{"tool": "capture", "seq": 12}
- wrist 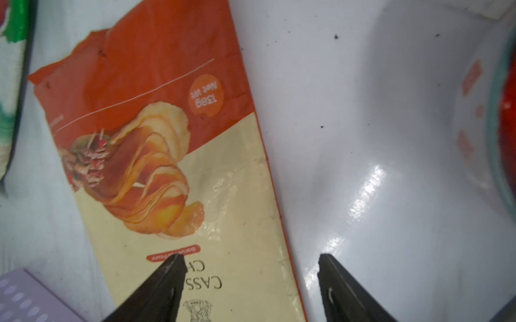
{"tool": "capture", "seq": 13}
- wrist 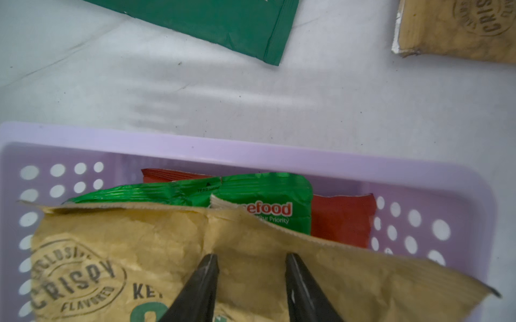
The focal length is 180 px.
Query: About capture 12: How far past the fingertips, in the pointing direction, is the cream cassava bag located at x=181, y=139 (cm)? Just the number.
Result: 6.7
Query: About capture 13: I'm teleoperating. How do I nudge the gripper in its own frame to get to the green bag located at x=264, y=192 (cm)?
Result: right 0.8; up 2.0; forward 3.2
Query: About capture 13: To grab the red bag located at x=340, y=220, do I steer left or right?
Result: right
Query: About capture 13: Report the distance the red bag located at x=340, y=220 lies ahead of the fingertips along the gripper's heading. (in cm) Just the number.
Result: 4.2
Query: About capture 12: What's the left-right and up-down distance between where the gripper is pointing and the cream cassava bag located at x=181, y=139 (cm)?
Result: left 5.4; up 4.0
